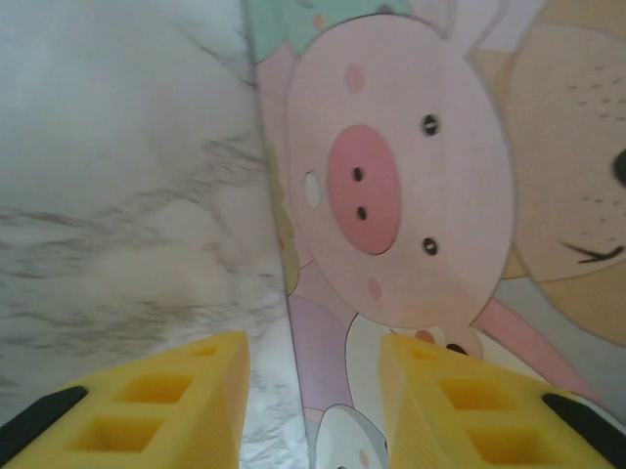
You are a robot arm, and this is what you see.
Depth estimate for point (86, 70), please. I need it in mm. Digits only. 78
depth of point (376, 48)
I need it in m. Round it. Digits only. 0.08
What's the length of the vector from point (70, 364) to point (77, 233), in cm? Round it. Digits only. 3
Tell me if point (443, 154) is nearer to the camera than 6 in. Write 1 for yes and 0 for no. 1
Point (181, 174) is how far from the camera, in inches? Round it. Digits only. 4
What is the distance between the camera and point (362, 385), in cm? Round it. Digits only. 11
